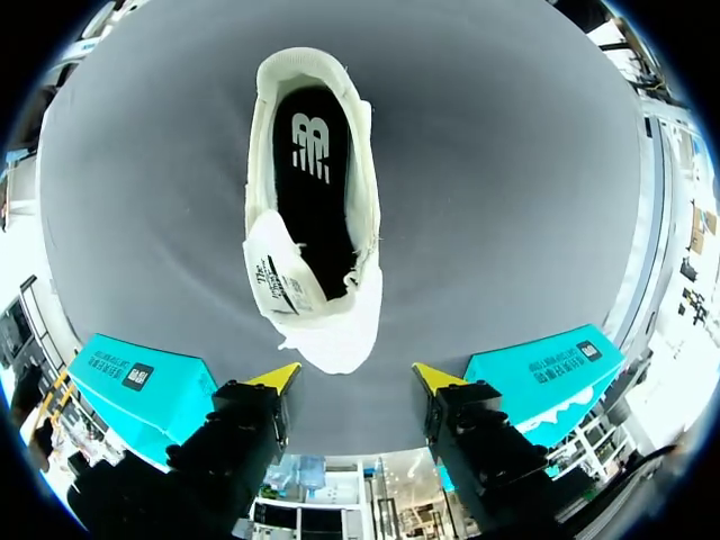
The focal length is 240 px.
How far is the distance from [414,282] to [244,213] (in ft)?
0.642

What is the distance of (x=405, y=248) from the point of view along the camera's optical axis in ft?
0.794

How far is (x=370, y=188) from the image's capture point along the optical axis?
5.14 inches

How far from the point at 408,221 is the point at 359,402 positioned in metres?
0.284

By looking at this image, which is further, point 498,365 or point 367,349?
point 498,365

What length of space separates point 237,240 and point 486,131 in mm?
290

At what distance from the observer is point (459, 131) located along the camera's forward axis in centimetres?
19.3

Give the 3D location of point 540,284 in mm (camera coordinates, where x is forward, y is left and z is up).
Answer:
(276, -269, -12)

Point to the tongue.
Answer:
(276, 277)

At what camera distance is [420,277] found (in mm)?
257

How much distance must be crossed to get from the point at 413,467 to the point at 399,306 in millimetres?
3155

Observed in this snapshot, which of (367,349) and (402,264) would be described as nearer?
(367,349)

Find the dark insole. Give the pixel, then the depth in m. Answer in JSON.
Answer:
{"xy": [313, 169], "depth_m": 0.173}

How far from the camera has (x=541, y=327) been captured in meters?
0.314

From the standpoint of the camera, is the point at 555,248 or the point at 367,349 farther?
the point at 555,248

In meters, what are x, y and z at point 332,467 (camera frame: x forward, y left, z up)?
(1.832, 0.263, -1.952)

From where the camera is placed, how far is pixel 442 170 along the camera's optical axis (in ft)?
0.689

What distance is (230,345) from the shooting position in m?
0.282

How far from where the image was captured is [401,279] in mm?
256
